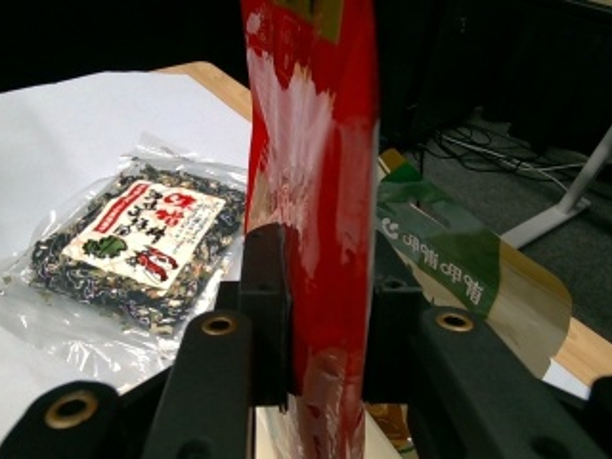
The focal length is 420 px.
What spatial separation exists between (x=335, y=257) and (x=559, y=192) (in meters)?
1.93

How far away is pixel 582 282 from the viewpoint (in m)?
1.36

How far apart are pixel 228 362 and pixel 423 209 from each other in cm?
14.4

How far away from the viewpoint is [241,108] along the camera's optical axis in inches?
23.48

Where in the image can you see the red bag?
(314, 144)

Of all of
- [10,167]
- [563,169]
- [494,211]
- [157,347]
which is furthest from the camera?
[563,169]

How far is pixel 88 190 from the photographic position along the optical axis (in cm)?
39.5

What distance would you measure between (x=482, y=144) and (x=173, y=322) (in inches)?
74.92

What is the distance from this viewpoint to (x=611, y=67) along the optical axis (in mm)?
1615

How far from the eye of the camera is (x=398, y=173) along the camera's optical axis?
0.653ft

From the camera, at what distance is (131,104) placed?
1.826 ft

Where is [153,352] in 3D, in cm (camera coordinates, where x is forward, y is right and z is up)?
(28.9, -10.9, -8.8)

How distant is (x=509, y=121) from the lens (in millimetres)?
2032

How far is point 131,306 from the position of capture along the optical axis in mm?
304

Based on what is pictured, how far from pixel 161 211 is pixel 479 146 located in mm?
1808

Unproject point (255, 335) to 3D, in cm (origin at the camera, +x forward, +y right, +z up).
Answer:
(7.5, -0.9, -1.9)

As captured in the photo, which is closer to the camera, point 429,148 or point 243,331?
point 243,331

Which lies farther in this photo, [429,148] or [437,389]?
[429,148]
